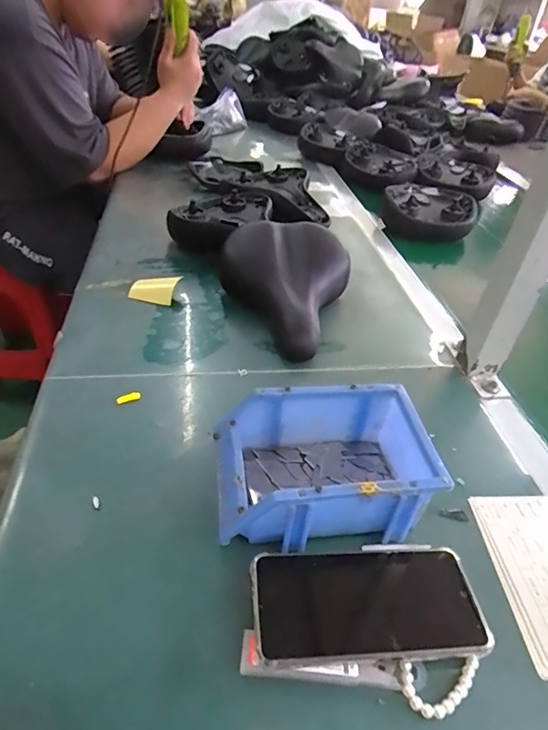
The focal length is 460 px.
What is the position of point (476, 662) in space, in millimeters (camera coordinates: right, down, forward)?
(142, 208, 325)

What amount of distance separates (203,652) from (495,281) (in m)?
0.46

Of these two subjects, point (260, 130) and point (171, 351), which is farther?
point (260, 130)

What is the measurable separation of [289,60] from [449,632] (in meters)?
2.25

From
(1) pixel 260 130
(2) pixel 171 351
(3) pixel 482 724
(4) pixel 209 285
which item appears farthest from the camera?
(1) pixel 260 130

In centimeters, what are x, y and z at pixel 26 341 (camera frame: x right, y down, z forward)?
(-88.2, -8.4, 165.8)

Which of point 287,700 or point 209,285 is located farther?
point 209,285

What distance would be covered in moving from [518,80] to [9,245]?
2.29 m

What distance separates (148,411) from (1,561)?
7.37 inches

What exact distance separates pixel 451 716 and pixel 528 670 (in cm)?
7.2

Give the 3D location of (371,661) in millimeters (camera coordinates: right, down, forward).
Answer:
(66, 201, 314)

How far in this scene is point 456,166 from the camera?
128.1cm

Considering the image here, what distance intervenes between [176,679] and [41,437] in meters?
0.27

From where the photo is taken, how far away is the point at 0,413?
161.8 centimetres

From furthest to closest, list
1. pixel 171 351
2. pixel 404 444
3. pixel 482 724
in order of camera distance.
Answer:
pixel 171 351 > pixel 404 444 > pixel 482 724

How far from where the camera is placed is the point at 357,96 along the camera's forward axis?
2.06m

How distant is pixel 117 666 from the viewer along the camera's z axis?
1.025 feet

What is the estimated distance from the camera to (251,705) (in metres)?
0.31

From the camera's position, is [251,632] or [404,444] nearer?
[251,632]

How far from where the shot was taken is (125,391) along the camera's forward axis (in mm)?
516

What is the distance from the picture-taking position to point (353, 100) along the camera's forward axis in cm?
207.3

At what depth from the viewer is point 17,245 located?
1173 mm

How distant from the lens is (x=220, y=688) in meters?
0.31
